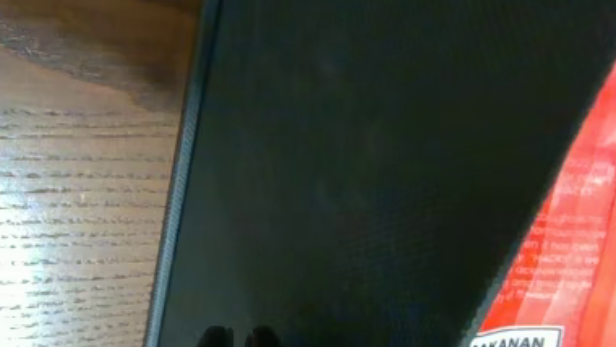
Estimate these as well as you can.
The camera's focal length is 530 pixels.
Taking depth into account, the surface at (125, 145) and the wall @ (394, 119) are 72 mm apart.
The estimated depth of the surface at (85, 219) from the camera is 121 mm.
Measured from the camera, the closer of the surface at (119, 29) and the wall @ (394, 119) is the wall @ (394, 119).
In this image, the depth of the surface at (190, 263) is roughly 122 mm.
